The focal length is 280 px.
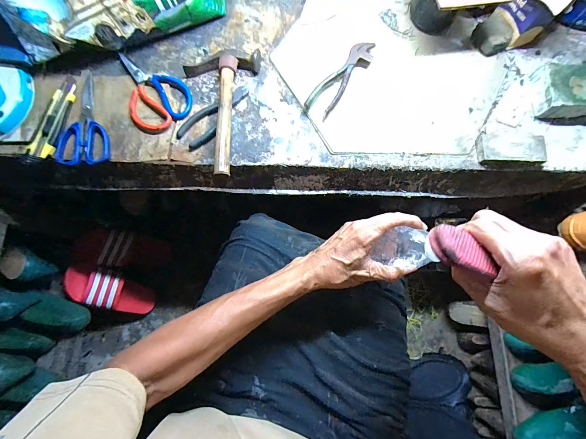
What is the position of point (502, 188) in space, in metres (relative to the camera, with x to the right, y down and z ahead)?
(0.406, -0.060, 0.533)

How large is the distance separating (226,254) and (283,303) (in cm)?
16.7

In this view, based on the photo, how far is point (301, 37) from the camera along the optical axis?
54.3cm

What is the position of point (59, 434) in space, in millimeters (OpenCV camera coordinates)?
(-183, 168, 215)

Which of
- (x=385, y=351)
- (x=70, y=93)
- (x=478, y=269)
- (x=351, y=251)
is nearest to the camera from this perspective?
(x=478, y=269)

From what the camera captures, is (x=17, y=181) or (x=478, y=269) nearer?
(x=478, y=269)

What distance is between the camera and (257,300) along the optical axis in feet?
1.165

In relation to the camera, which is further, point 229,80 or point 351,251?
point 229,80

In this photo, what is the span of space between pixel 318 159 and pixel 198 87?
0.262m

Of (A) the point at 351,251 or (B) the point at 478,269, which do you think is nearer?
(B) the point at 478,269

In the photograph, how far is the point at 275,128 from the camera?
0.496 m

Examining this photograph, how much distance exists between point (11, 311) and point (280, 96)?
31.22 inches

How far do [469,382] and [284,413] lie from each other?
0.793 metres

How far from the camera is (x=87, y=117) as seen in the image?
47.3 cm

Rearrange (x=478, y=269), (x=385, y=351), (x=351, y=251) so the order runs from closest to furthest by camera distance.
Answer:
(x=478, y=269) → (x=351, y=251) → (x=385, y=351)

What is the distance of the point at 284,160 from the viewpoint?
0.481m

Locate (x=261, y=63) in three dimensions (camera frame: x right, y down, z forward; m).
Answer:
(-0.061, -0.301, 0.528)

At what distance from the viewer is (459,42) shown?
56.8cm

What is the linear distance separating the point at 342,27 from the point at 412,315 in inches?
34.93

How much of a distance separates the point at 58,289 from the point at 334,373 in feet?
2.718

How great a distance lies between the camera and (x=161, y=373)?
303 mm

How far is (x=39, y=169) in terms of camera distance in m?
0.486

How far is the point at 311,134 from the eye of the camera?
49.5cm
